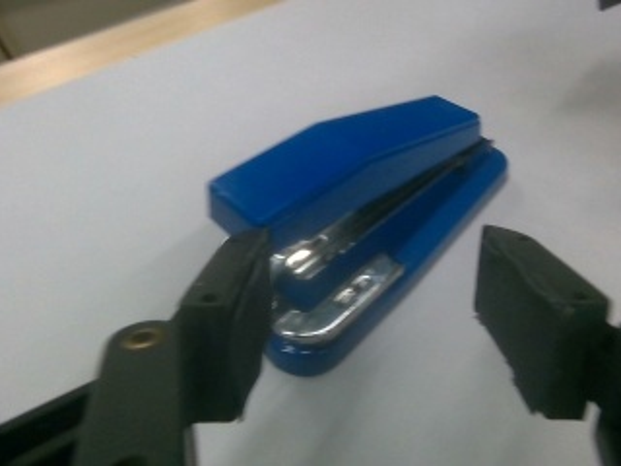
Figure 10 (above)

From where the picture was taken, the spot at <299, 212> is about 10.6 centimeters away.
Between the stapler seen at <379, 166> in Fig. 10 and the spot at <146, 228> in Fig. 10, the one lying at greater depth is the spot at <146, 228> in Fig. 10.
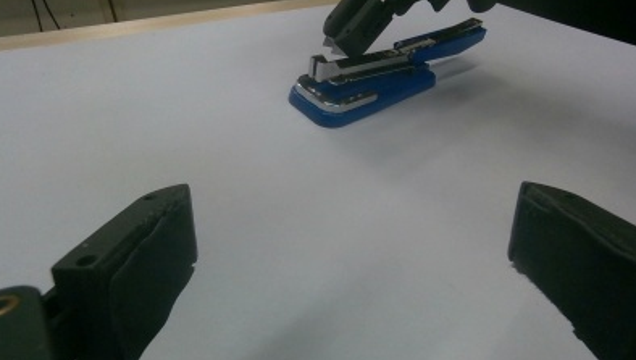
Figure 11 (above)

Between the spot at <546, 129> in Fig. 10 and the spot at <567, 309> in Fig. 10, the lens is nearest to the spot at <567, 309> in Fig. 10.
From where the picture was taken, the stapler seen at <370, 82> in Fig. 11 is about 27.4 centimeters away.
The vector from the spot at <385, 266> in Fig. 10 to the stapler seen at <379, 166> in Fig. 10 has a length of 3.6 centimeters.
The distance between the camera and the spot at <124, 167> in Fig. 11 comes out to 20.7 centimeters.
